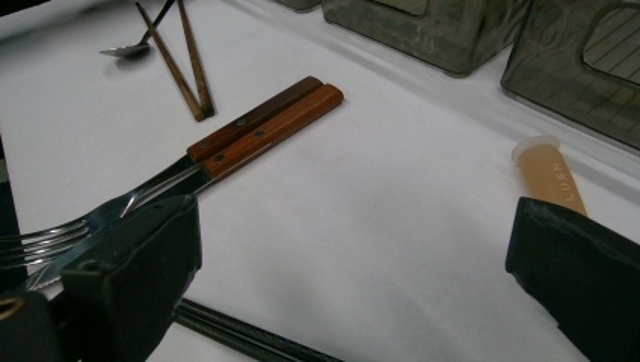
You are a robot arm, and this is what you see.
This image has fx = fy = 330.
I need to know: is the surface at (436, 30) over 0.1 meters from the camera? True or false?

True

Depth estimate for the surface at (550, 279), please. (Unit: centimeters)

7.4 centimeters

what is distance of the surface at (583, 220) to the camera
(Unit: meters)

0.071 meters

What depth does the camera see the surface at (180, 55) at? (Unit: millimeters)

293 millimeters

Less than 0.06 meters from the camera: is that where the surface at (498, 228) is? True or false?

False

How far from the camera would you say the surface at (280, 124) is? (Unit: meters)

0.198 meters

